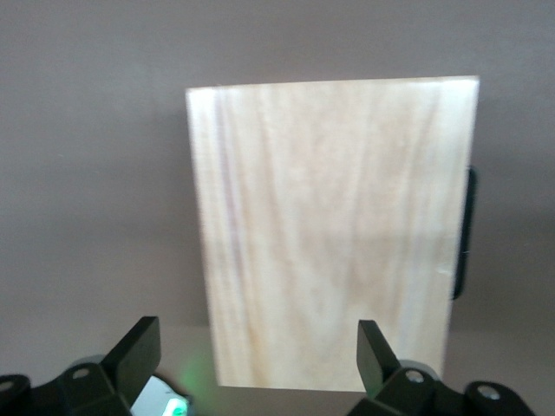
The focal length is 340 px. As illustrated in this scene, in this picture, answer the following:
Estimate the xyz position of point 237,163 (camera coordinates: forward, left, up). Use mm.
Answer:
(326, 42, 47)

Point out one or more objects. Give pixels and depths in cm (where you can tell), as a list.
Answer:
- handle [466,234]
- box [330,225]: 33.5 cm

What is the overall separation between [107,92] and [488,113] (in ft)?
1.915

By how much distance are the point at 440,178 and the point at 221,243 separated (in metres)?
0.224

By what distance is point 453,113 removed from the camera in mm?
298

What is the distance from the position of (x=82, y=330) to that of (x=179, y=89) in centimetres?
51.2

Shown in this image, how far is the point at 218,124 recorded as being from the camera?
0.317 metres

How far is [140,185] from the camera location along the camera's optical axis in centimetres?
56.9

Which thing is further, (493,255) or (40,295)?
(40,295)

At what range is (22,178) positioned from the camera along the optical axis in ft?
1.926

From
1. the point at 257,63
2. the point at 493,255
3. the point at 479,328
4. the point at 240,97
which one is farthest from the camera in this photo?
the point at 479,328

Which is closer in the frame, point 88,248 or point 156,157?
point 156,157

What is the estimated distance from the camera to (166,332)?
2.128ft

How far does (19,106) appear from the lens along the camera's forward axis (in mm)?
551

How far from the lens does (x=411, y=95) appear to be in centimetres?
29.7

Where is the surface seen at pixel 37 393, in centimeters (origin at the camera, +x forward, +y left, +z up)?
(10.3, 7.5, -5.6)

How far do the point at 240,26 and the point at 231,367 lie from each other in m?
0.463

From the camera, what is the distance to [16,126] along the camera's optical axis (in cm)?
56.1
